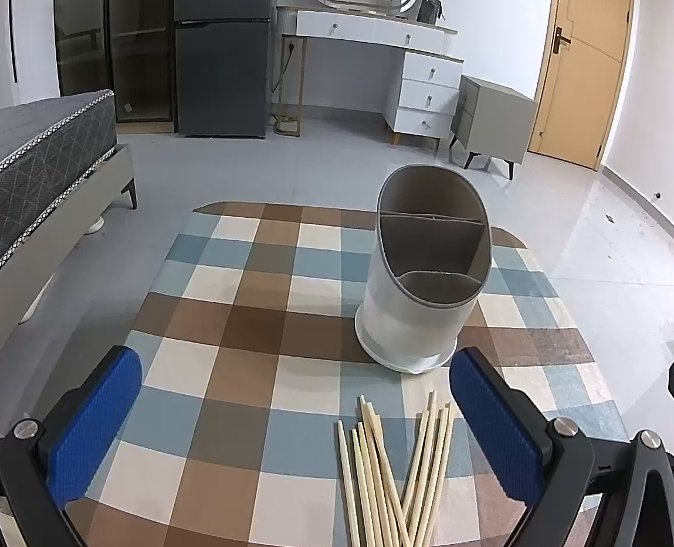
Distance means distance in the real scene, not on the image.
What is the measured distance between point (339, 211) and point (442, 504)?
1.529ft

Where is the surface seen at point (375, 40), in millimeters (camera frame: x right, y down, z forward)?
(224, -1159, 1536)

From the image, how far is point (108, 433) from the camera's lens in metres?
0.076

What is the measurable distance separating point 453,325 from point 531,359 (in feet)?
0.552

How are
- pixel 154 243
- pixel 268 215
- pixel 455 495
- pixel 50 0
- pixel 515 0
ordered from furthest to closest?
pixel 515 0, pixel 50 0, pixel 154 243, pixel 268 215, pixel 455 495

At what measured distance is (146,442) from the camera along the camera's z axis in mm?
259

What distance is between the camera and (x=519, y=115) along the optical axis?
1.604m

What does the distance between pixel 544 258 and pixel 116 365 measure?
147.1cm

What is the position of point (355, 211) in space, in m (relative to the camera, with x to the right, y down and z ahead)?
(0.031, -0.104, 0.606)

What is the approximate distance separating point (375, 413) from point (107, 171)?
101.1 centimetres

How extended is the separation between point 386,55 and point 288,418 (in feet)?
7.590

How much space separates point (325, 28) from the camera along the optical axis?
147.8 centimetres

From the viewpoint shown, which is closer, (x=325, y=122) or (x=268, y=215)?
(x=268, y=215)

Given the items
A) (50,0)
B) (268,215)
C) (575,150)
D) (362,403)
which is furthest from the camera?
(575,150)

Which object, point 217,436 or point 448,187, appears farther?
point 448,187

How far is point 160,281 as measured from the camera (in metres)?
0.413

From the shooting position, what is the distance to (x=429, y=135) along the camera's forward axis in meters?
1.919

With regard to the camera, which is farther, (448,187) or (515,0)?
(515,0)

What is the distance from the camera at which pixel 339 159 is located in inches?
66.97

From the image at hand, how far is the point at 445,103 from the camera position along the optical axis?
1791mm

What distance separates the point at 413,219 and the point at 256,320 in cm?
20.2

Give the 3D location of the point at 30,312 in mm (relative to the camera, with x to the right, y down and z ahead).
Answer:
(-801, 121, 701)

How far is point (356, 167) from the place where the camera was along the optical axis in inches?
65.14
